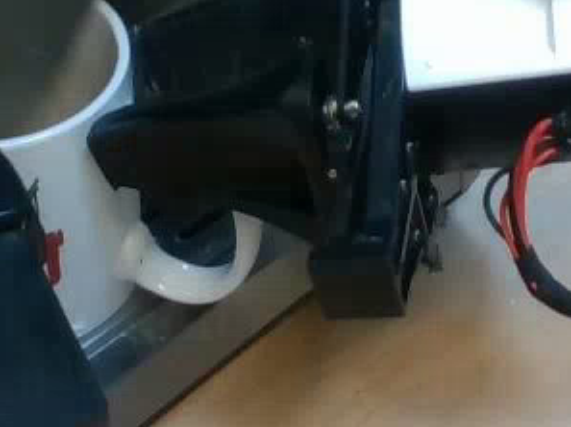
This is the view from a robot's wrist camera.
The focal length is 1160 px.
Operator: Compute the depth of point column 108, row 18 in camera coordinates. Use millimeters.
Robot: 359 mm.
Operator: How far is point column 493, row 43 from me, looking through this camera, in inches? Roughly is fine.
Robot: 11 in.
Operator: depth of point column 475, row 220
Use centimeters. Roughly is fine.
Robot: 51 cm.
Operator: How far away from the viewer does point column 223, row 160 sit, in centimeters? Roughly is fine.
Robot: 31 cm.
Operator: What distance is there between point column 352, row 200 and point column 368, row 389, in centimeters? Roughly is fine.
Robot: 19 cm.
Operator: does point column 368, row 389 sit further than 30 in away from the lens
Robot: No.
